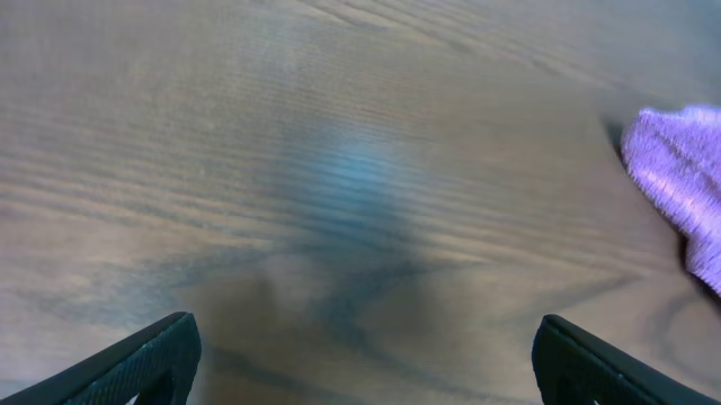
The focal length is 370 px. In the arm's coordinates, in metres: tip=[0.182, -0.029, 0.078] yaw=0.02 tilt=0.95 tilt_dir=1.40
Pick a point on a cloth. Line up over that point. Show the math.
Cloth: at (671, 140)
Spot straight below the gripper: (309, 358)
Error right in the image ≈ 0.259 m
Error up in the image ≈ 0.159 m
Image right, in the arm's axes = (cos(yaw), sin(yaw)) = (cos(0.02), sin(0.02)) = (1.000, 0.020)
Image up, in the arm's axes = (-sin(yaw), cos(yaw)) = (-0.020, 1.000)
Move = error right · image right + error up · image up = 0.259 · (1.000, 0.020) + 0.159 · (-0.020, 1.000) = (0.256, 0.164) m
New position = tip + move = (0.182, -0.029) + (0.256, 0.164) = (0.438, 0.135) m
Length of the move = √(0.256² + 0.164²) = 0.304 m
Lined up already (within 0.02 m)? 0.304 ≥ 0.02, so no
